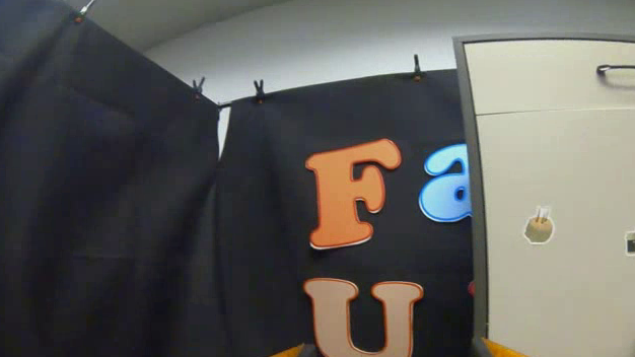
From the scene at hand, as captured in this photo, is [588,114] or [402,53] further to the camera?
[402,53]

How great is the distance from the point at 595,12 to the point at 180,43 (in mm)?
2730

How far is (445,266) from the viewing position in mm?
747

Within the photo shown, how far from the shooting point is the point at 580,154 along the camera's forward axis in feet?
1.068

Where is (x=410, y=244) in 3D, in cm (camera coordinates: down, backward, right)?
(19.7, -79.8, 23.7)

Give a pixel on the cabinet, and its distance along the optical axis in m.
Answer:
[609, 232], 0.276 m

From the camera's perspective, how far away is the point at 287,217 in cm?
94.8

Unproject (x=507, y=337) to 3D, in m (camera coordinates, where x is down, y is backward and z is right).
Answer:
(0.224, -0.302, 0.223)

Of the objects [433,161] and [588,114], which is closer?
[588,114]

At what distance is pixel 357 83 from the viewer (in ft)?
3.347

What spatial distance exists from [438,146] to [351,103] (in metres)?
0.321

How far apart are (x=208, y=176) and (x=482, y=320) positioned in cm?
93.4

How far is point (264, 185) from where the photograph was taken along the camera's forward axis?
1.013 metres

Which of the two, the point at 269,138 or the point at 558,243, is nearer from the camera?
the point at 558,243

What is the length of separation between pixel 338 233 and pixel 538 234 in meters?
0.604

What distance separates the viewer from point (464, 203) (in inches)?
30.31

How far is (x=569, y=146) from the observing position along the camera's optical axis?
337 millimetres

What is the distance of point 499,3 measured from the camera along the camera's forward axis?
129.5 centimetres
